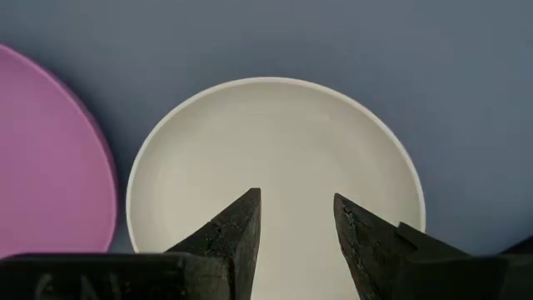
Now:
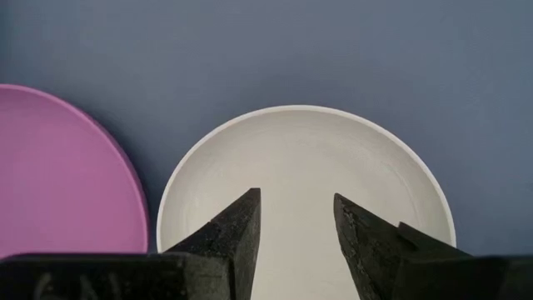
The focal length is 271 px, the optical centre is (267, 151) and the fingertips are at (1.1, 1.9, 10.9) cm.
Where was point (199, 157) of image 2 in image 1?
[173, 127]
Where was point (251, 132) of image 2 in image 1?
[232, 105]
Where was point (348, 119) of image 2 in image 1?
[339, 100]
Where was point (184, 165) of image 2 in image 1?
[156, 135]
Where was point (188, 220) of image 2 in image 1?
[160, 197]
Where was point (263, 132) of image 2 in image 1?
[245, 105]
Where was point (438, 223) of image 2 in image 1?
[411, 214]
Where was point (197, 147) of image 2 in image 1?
[172, 116]
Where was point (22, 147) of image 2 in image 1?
out of view
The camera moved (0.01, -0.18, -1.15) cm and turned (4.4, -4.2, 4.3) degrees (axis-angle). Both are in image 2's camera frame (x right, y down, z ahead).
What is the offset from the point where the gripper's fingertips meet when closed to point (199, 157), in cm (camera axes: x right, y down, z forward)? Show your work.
In image 1: (173, 127)
Lens distortion: small
Corrected for the turn = (173, 127) rotated by (-4.4, 4.2, -4.3) degrees = (194, 154)
Disparity in x = 194 - 199 = -5 px, too small to triangulate
Estimated depth ~ 18.7 cm
Right of the camera = (x - centre x) * depth / focal length = (199 - 267) * 18.7 / 271 = -4.7 cm
Down from the camera = (y - centre y) * depth / focal length = (157 - 151) * 18.7 / 271 = 0.4 cm
Offset = (right, down, depth) - fingertips = (-4.7, 0.4, 18.7) - (1.1, 1.9, 10.9) = (-5.8, -1.5, 7.8) cm
If I closed now, would that point be between the fingertips? no
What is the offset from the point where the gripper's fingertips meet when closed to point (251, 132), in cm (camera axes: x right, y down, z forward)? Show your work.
In image 1: (232, 105)
Lens distortion: small
Corrected for the turn = (232, 105) rotated by (-4.4, 4.2, -4.3) degrees = (250, 128)
Disparity in y = 128 - 132 = -4 px, too small to triangulate
Estimated depth ~ 18.5 cm
Right of the camera = (x - centre x) * depth / focal length = (251 - 267) * 18.5 / 271 = -1.1 cm
Down from the camera = (y - centre y) * depth / focal length = (132 - 151) * 18.5 / 271 = -1.3 cm
Offset = (right, down, depth) - fingertips = (-1.1, -1.3, 18.5) - (1.1, 1.9, 10.9) = (-2.2, -3.2, 7.6) cm
If I closed now, would that point be between the fingertips? no
